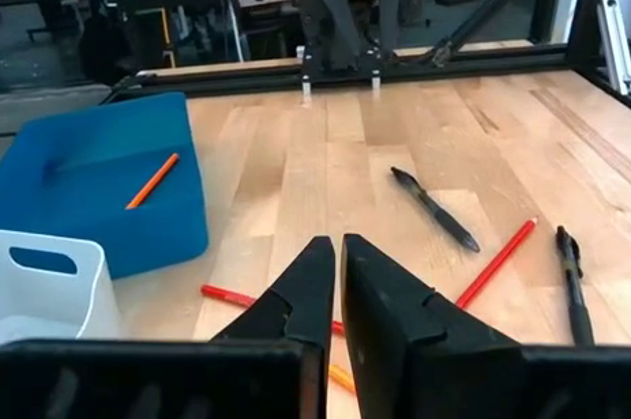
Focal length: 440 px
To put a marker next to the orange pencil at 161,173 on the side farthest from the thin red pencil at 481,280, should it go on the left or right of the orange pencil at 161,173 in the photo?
left
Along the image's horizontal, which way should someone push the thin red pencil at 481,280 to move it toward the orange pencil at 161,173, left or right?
left
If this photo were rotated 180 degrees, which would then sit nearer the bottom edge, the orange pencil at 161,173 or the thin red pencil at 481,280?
the orange pencil
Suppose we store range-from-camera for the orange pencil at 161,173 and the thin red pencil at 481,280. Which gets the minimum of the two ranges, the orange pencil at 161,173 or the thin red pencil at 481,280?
the thin red pencil
